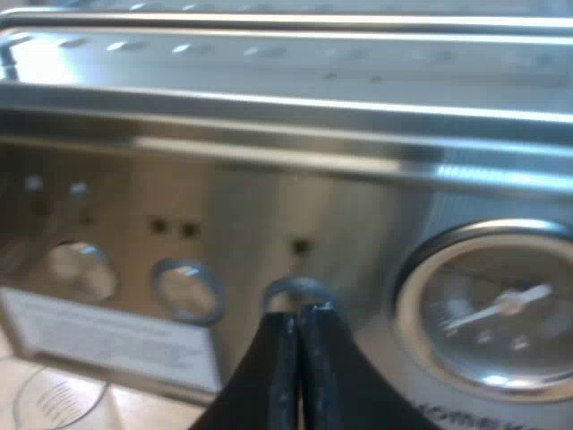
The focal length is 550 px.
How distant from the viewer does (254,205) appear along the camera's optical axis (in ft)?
0.373

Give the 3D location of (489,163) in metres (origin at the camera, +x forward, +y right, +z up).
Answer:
(0.093, 0.033, 0.010)

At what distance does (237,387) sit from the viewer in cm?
8.3

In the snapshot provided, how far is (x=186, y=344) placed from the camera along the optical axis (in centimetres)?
14.8

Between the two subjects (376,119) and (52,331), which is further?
(52,331)

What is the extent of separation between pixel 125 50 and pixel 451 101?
7.4 cm

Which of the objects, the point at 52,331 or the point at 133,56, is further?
the point at 52,331

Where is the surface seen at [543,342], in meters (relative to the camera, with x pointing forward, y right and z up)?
(0.113, 0.051, -0.024)

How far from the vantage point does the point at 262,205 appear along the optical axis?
11.3 cm

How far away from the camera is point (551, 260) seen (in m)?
0.100

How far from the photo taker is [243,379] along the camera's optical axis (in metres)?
0.085

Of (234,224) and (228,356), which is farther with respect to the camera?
(228,356)

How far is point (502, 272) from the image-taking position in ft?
0.350

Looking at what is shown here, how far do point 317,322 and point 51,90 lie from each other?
0.242ft

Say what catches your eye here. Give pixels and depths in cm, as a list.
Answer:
- round button (291, 288): 12.4 cm
- espresso machine (269, 151): 10.6 cm
- pressure gauge (501, 310): 11.3 cm

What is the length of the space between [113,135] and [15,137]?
2.7cm

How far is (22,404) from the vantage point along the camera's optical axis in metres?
0.311

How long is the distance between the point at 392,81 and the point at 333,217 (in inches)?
1.11
